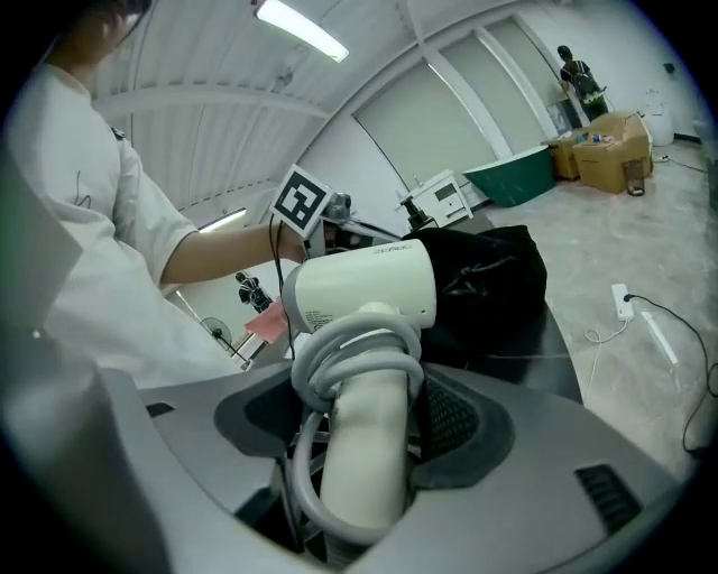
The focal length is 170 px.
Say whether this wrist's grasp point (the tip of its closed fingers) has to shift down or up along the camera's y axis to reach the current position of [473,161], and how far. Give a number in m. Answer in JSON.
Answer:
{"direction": "up", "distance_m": 1.963}

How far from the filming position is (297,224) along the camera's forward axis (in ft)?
0.617

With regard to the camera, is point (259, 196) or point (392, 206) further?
point (259, 196)

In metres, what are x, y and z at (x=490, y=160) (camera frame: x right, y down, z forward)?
(2.060, -1.911, 1.958)

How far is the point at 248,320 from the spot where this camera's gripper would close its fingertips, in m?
5.130

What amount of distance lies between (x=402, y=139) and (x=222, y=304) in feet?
17.758

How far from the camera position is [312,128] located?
2.390m

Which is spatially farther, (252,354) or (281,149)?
(252,354)

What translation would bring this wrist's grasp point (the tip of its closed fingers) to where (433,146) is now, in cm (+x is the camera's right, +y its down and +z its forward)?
(119.2, -225.0, 210.2)

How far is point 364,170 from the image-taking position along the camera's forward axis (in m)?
2.807

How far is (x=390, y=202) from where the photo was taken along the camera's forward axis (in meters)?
2.932

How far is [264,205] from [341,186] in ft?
7.698

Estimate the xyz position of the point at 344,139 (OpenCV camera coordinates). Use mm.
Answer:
(-286, -2605, 2585)

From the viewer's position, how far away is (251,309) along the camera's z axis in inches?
166.72

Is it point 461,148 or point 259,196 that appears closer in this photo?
point 461,148

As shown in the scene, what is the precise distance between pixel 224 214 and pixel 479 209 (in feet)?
16.376

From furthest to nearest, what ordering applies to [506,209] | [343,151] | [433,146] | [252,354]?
[252,354] > [343,151] > [433,146] > [506,209]

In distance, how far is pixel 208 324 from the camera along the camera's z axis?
2.962 meters

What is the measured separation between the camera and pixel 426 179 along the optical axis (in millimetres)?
2556

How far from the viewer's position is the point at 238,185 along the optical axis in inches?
101.93

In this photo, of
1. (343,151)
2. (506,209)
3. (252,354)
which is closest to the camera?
(506,209)

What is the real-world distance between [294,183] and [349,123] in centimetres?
349.9

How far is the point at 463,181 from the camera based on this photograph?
2316 millimetres

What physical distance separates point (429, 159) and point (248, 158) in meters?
2.999

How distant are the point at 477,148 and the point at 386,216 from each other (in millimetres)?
1966

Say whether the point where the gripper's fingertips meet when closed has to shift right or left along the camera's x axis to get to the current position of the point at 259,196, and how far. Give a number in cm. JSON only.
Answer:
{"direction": "left", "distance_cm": 252.3}

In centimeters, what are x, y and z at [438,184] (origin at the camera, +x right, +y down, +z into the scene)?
(107.7, -135.0, 206.2)
